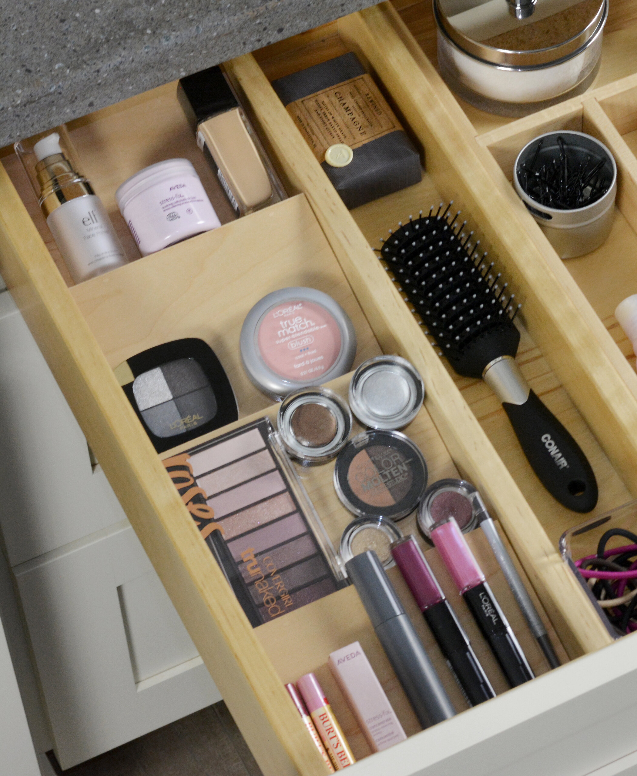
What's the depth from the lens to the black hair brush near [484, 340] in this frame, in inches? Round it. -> 32 in or so.
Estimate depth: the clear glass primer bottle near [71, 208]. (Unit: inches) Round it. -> The camera is 33 in from the clear glass primer bottle near [71, 208].
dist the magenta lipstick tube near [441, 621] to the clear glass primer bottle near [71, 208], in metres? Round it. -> Just about 0.39 m.
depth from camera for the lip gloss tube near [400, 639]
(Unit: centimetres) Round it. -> Maybe 70 cm.
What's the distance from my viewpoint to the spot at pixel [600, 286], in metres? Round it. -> It's 0.85 m away.
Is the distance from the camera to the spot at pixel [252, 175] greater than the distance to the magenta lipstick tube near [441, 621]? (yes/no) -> yes
